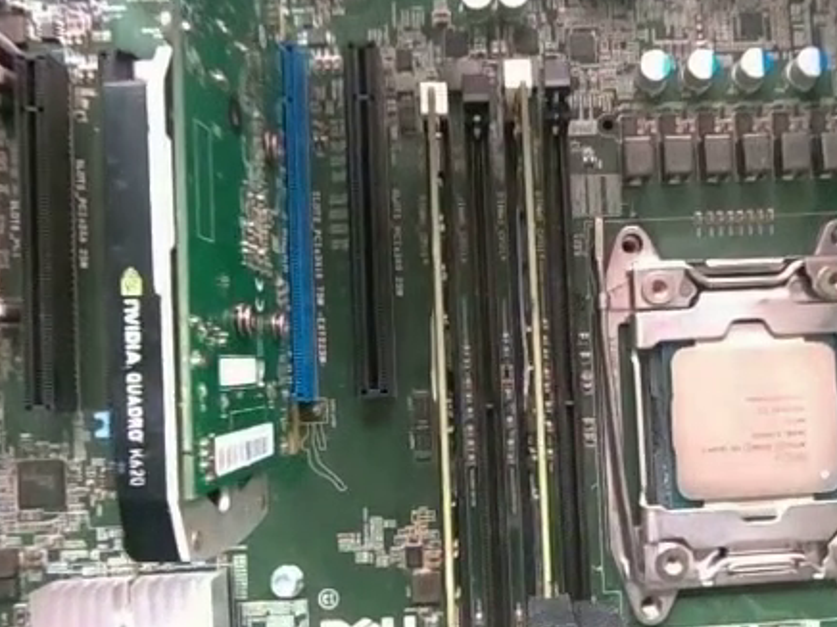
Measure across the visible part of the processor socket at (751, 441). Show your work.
Actual size ≈ 8.3 cm
Endpoints: (741, 259), (759, 583)
Size in the image = √((759 − 741)² + (583 − 259)²) = 324 px
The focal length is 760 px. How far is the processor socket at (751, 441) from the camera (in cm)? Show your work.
Distance = focal length × actual size / size in the image = 760 × 8.3 / 324 = 19.5 cm
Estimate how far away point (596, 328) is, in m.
0.20
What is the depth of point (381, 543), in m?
0.20
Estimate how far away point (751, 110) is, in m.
0.20
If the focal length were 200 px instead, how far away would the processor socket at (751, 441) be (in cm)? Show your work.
Distance = focal length × actual size / size in the image = 200 × 8.3 / 324 = 5.1 cm
